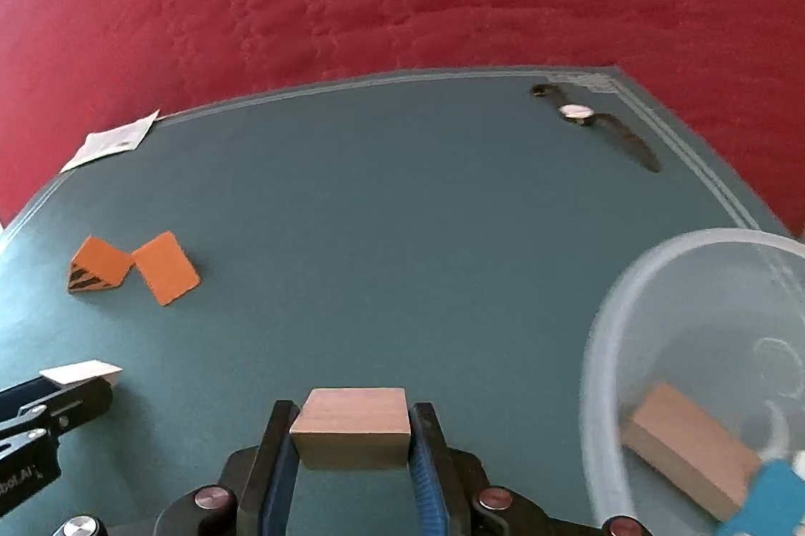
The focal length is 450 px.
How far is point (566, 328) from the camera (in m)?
0.191
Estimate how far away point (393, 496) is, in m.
0.152
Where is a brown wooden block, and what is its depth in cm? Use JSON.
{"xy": [350, 437], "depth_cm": 10.7}
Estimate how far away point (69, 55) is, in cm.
51.8
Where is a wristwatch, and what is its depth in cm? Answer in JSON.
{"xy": [593, 121], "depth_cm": 32.8}
